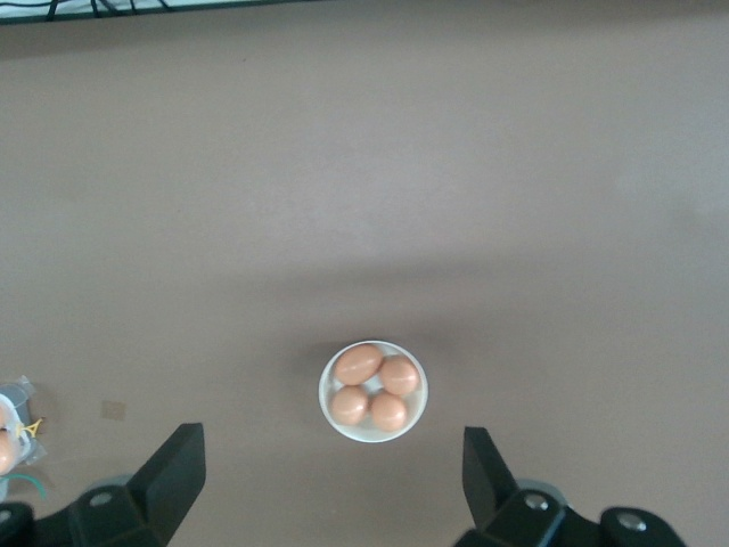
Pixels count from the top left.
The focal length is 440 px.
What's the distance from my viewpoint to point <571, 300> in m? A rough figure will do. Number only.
0.53

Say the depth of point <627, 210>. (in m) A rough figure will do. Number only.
0.52

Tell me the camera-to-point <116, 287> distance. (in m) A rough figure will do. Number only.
0.53

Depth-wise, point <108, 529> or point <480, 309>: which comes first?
point <108, 529>

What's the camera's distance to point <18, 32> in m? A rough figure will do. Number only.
0.49

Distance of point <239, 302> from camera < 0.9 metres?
yes

